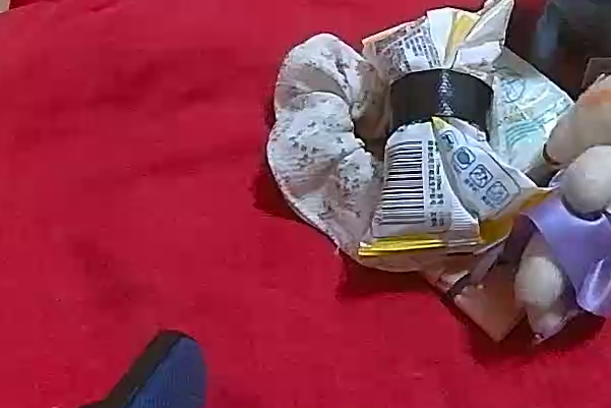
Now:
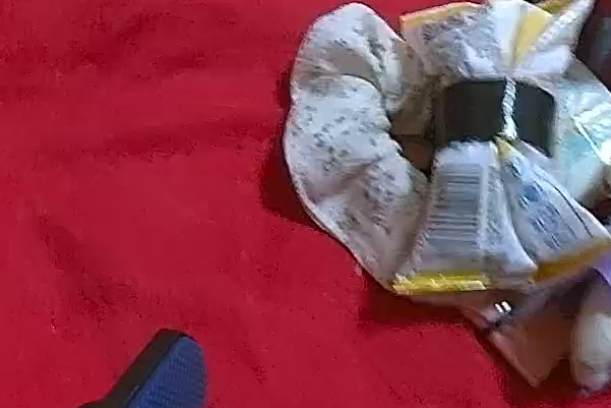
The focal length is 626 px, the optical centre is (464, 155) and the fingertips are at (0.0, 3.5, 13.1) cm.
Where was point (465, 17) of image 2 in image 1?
[407, 28]
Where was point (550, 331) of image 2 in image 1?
[504, 286]
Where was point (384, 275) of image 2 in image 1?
[354, 249]
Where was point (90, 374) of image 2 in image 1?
[113, 362]
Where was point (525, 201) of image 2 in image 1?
[459, 166]
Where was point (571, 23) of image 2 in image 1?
[495, 20]
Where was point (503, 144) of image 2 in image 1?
[438, 121]
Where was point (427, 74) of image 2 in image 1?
[382, 81]
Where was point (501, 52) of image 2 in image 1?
[435, 49]
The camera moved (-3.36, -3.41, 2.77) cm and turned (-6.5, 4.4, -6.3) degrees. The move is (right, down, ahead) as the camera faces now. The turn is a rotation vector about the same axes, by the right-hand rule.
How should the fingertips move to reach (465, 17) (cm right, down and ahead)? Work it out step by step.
Same point in image 1: (407, 28)
Lens distortion: small
Without the rotation = (407, 28) rotated by (6.5, -4.4, 6.3) degrees = (375, -58)
Parallax in x = 375 - 465 = -90 px
Pixels from centre = 375 - 464 = -89 px
Depth = (focal length * move right - pixels from centre * move ahead) / parallax = (626 * (-3.36) - (-89) * 2.77) / (-90) = (-2103.36 - (-246.53)) / (-90) = -1856.83 / (-90) = 20.6 cm
Right of the camera = (x - centre x) * depth / focal length = (465 - 464) * 20.6 / 626 = 0.0 cm
Down from the camera = (y - centre y) * depth / focal length = (17 - 155) * 20.6 / 626 = -4.5 cm
Offset = (right, down, depth) - fingertips = (0.0, -4.5, 20.6) - (0.0, 3.5, 13.1) = (0.0, -8.0, 7.5) cm
Would the fingertips close on that exact spot? no
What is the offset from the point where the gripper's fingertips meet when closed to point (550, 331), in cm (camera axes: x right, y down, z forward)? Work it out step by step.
Same point in image 1: (504, 286)
Lens distortion: small
Without the rotation = (504, 286) rotated by (6.5, -4.4, 6.3) degrees = (445, 214)
Parallax in y = 214 - 331 = -117 px
Pixels from centre = 214 - 155 = 59 px
Depth = (focal length * move down - pixels from centre * move ahead) / parallax = (626 * (-3.41) - 59 * 2.77) / (-117) = (-2134.66 - 163.43) / (-117) = -2298.09 / (-117) = 19.6 cm
Right of the camera ≈ 2.8 cm
Down from the camera ≈ 5.7 cm
Offset = (right, down, depth) - fingertips = (2.8, 5.7, 19.6) - (0.0, 3.5, 13.1) = (2.8, 2.2, 6.5) cm
Would the fingertips close on that exact spot? no
